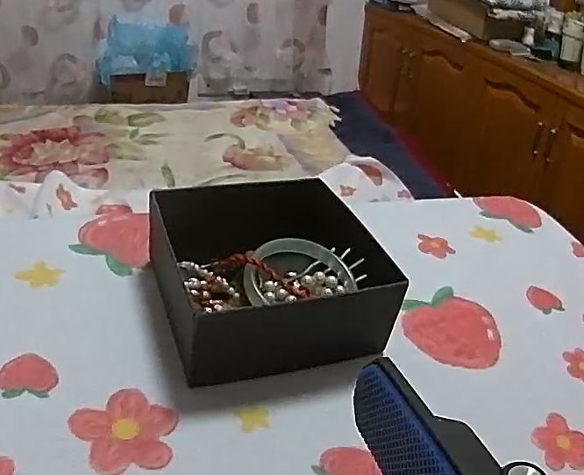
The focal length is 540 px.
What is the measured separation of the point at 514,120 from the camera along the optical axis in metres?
1.604

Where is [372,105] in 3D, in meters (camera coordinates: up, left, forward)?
(0.384, -0.252, 1.580)

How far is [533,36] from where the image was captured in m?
1.723

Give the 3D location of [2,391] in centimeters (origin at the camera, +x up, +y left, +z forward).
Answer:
(-8.8, 15.5, 25.9)

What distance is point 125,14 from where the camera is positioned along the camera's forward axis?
1951mm

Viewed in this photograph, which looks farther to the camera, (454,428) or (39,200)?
(39,200)

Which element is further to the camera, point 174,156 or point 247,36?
point 247,36

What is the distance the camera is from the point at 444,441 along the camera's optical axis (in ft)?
0.294

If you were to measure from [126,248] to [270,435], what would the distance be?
190mm

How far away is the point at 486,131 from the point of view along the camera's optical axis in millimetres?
1738

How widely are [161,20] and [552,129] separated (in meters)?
1.526

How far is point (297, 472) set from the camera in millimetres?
256

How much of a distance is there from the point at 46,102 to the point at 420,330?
6.725ft

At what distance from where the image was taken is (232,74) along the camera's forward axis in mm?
2200

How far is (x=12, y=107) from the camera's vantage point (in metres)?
1.294

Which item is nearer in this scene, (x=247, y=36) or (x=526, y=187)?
(x=526, y=187)

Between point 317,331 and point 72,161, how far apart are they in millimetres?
979

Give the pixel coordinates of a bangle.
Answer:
(295, 253)
